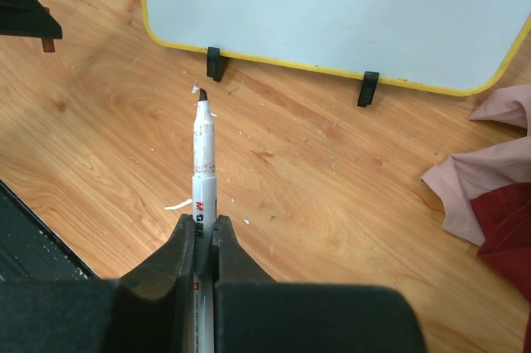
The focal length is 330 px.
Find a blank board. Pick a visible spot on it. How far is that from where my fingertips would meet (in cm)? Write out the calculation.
Where the fingertips would meet: at (208, 223), depth ≈ 14.9 cm
Blank board: at (439, 46), depth ≈ 27.9 cm
Forward = object depth − fingertip depth = 27.9 − 14.9 = 13.0 cm
Right of the fingertips ≈ 19.3 cm
Down from the fingertips ≈ -13.5 cm
Straight-line distance = √(forward² + right² + down²) = √(13.0² + 19.3² + (-13.5)²) = 26.9 cm
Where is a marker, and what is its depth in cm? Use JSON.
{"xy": [205, 198], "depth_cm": 13.2}
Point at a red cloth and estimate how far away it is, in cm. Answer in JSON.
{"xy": [510, 208], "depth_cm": 26.4}
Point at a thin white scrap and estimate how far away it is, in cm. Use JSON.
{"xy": [171, 208], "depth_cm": 34.2}
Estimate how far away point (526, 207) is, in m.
0.256
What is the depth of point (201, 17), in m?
0.339
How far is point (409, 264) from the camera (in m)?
0.285
